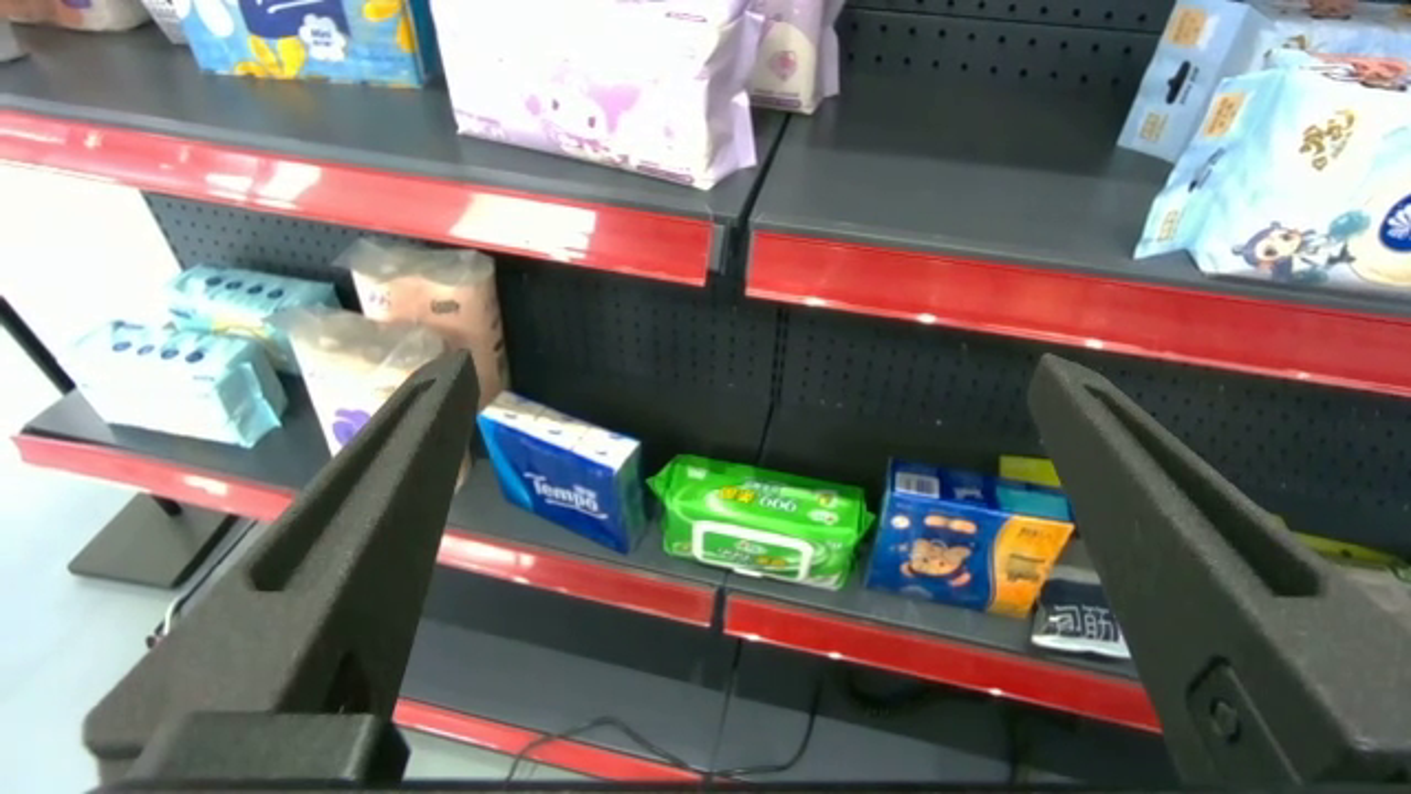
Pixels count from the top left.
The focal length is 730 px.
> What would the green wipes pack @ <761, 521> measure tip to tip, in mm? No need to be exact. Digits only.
174
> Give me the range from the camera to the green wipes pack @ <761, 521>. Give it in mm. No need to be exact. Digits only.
639
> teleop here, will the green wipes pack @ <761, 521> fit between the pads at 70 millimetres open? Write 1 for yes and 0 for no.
0
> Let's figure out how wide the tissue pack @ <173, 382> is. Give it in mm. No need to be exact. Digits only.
108
